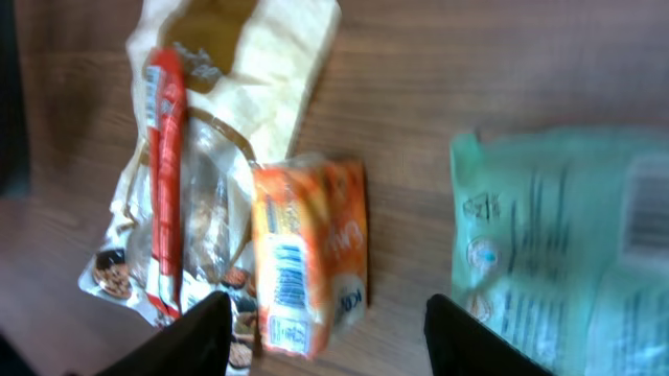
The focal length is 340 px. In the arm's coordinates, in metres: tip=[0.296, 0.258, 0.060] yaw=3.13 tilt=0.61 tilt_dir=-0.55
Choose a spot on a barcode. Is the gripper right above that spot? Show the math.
Barcode: at (646, 231)
Where the gripper would land: (408, 248)
Gap right in the picture ~ 0.074 m
Gap up in the picture ~ 0.023 m
Picture right, in the arm's axes = (cos(yaw), sin(yaw)) = (cos(3.13), sin(3.13)) = (-1.000, 0.012)
Picture up, in the arm's axes = (-sin(yaw), cos(yaw)) = (-0.012, -1.000)
Move = gap right * picture right + gap up * picture up = 0.074 * (-1.000, 0.012) + 0.023 * (-0.012, -1.000) = (-0.074, -0.022) m
Goal = tip + move = (0.296, 0.258) + (-0.074, -0.022) = (0.222, 0.236) m
Distance to move = sqrt((-0.074)**2 + (-0.022)**2) = 0.077 m
Lined up (within 0.02 m)? 0.077 >= 0.02, so no
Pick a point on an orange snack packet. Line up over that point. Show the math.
Orange snack packet: at (309, 215)
Where the gripper would land: (408, 248)
Gap right in the picture ~ -0.023 m
Gap up in the picture ~ 0.020 m
Picture right, in the arm's axes = (cos(yaw), sin(yaw)) = (cos(3.13), sin(3.13)) = (-1.000, 0.012)
Picture up, in the arm's axes = (-sin(yaw), cos(yaw)) = (-0.012, -1.000)
Move = gap right * picture right + gap up * picture up = -0.023 * (-1.000, 0.012) + 0.020 * (-0.012, -1.000) = (0.023, -0.020) m
Goal = tip + move = (0.296, 0.258) + (0.023, -0.020) = (0.319, 0.238) m
Distance to move = sqrt(0.023**2 + (-0.020)**2) = 0.030 m
Lined up to begin with (within 0.02 m)? 0.030 >= 0.02, so no
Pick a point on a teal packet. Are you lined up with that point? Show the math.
Teal packet: at (560, 191)
Where the gripper would land: (408, 248)
Gap right in the picture ~ 0.054 m
Gap up in the picture ~ 0.033 m
Picture right, in the arm's axes = (cos(yaw), sin(yaw)) = (cos(3.13), sin(3.13)) = (-1.000, 0.012)
Picture up, in the arm's axes = (-sin(yaw), cos(yaw)) = (-0.012, -1.000)
Move = gap right * picture right + gap up * picture up = 0.054 * (-1.000, 0.012) + 0.033 * (-0.012, -1.000) = (-0.054, -0.032) m
Goal = tip + move = (0.296, 0.258) + (-0.054, -0.032) = (0.242, 0.226) m
Distance to move = sqrt((-0.054)**2 + (-0.032)**2) = 0.063 m
Lined up (within 0.02 m)? 0.063 >= 0.02, so no
